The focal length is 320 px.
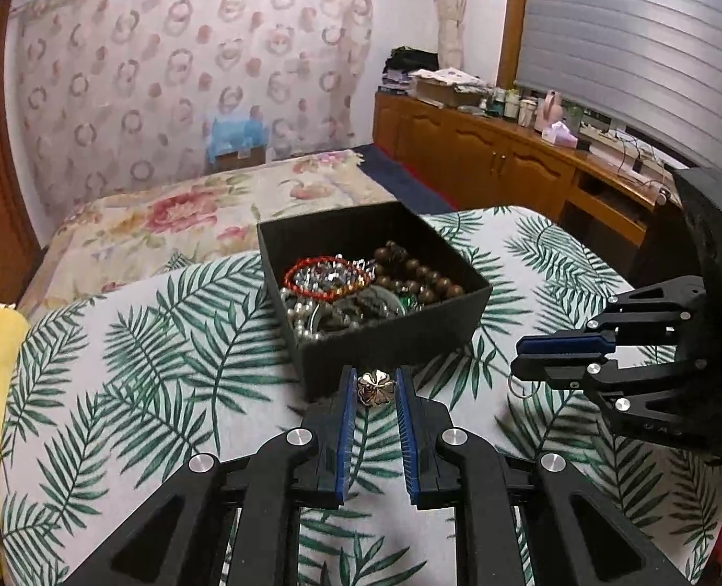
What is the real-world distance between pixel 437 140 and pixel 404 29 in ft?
3.276

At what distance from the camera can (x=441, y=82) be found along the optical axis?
139.2 cm

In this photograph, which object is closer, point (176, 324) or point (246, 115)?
point (176, 324)

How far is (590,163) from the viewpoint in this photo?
983mm

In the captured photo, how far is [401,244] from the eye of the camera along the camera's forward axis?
281 millimetres

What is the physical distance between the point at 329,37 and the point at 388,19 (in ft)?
1.521

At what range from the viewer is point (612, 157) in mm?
1095

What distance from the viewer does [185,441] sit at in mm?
160

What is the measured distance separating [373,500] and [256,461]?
10.7 centimetres

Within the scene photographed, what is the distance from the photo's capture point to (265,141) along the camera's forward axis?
1695 mm

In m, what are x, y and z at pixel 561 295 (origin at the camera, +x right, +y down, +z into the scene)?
(0.202, 0.002, 0.281)

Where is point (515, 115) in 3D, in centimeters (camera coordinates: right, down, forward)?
(84.2, -99.1, 142.8)

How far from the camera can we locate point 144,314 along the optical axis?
233 millimetres

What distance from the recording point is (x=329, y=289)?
23.9cm

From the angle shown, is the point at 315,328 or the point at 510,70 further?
the point at 510,70

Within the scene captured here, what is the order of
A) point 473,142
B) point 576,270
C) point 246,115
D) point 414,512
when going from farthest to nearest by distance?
1. point 246,115
2. point 473,142
3. point 576,270
4. point 414,512

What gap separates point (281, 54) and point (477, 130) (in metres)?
1.260

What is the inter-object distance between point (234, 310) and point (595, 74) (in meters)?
1.900

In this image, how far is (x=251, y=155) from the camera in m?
1.662

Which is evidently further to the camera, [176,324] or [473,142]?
[473,142]

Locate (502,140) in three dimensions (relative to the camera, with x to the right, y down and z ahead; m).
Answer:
(0.649, -0.712, 1.268)

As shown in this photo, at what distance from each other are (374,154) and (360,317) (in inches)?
51.92

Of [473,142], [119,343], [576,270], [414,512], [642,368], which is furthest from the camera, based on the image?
[473,142]
